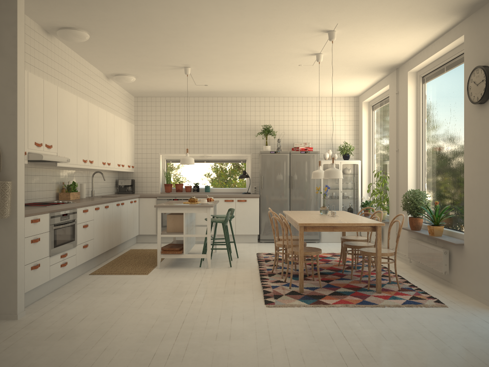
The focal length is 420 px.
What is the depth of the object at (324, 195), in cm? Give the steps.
Edge pixels: (325, 185), (325, 214)
Real size ~ 38.1 cm
Size in pixels = 214 - 185 = 29 px
Depth = focal length * real size / size in pixels = 420 * 38.1 / 29 = 551.8 cm
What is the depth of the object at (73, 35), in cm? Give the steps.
Edge pixels: (57, 30), (88, 39)
Real size ~ 37.4 cm
Size in pixels = sqrt((88 - 57)**2 + (39 - 30)**2) = 32 px
Depth = focal length * real size / size in pixels = 420 * 37.4 / 32 = 490.9 cm
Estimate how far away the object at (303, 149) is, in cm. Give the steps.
Edge pixels: (291, 149), (313, 149)
Real size ~ 42.2 cm
Size in pixels = 313 - 291 = 22 px
Depth = focal length * real size / size in pixels = 420 * 42.2 / 22 = 805.6 cm
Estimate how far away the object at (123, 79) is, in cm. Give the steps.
Edge pixels: (112, 78), (135, 79)
Real size ~ 37.6 cm
Size in pixels = sqrt((135 - 112)**2 + (79 - 78)**2) = 23 px
Depth = focal length * real size / size in pixels = 420 * 37.6 / 23 = 686.6 cm
